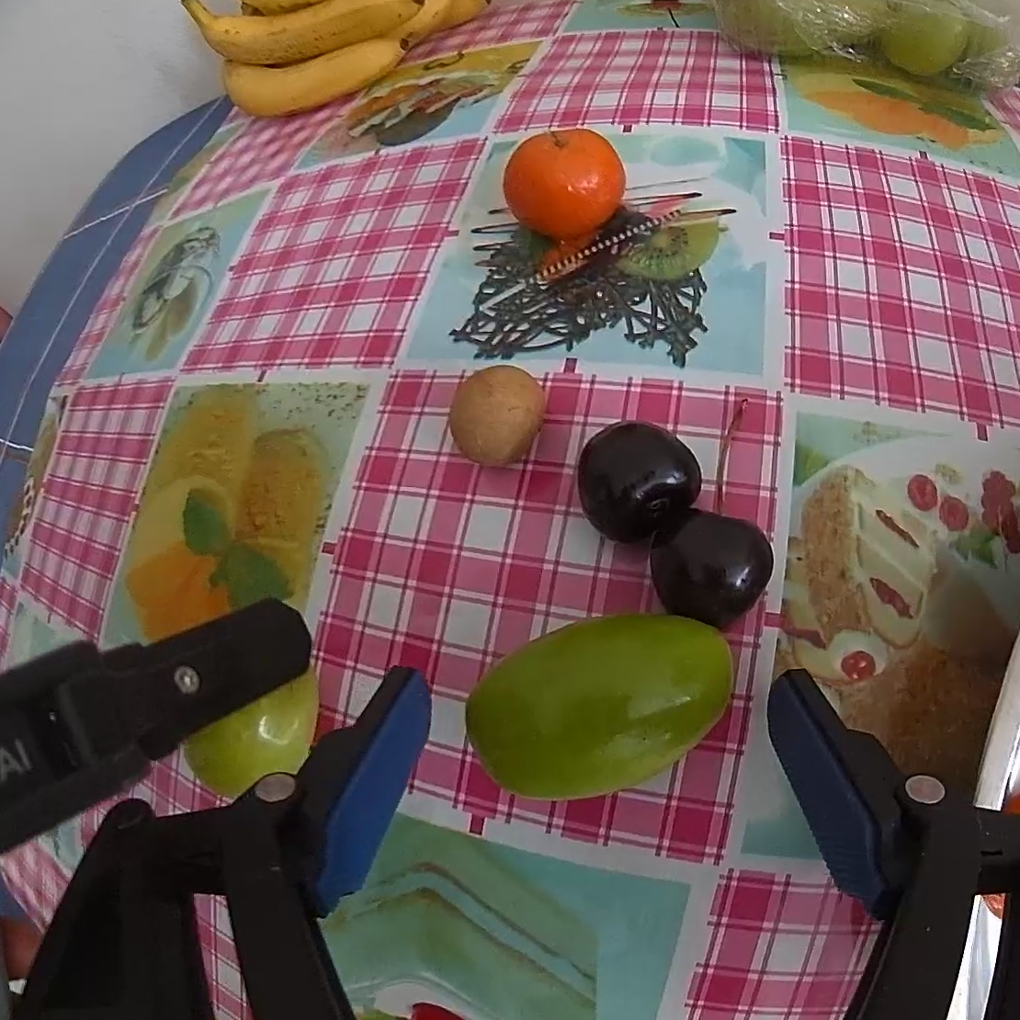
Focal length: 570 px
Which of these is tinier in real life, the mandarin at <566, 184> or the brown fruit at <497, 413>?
The brown fruit

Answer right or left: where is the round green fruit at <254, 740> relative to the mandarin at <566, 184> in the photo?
Left

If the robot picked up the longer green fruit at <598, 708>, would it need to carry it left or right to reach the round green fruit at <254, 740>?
Left

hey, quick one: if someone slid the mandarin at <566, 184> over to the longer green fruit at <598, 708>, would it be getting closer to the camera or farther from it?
Closer

